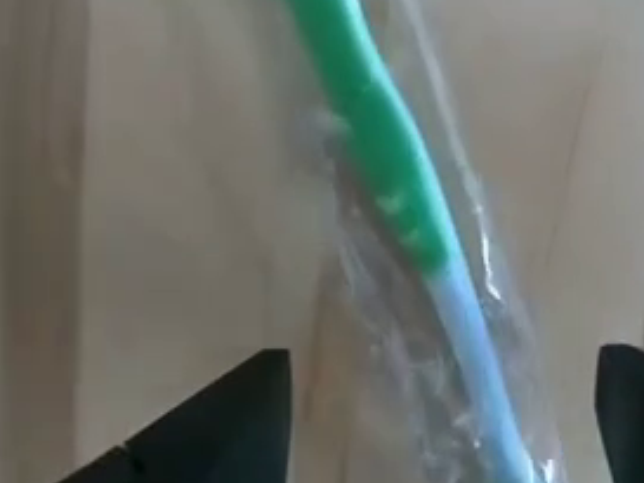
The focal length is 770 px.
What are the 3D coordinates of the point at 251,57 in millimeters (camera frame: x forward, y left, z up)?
(113, 10, 27)

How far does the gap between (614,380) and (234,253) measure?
0.057 metres

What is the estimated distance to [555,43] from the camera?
109 mm

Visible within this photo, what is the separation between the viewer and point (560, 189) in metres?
0.112

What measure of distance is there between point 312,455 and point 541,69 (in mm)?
69

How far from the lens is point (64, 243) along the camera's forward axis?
0.119 metres

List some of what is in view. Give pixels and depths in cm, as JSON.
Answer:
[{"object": "green toothbrush", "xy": [376, 149], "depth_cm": 10.9}]

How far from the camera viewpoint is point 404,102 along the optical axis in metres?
0.111

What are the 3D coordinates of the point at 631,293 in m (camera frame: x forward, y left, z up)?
(0.114, -0.047, -0.008)

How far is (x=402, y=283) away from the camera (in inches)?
4.56

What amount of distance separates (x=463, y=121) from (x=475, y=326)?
30mm

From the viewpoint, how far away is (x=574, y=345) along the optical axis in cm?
11.5

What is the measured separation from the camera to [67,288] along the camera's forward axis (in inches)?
4.73

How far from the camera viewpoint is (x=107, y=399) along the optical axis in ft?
0.401
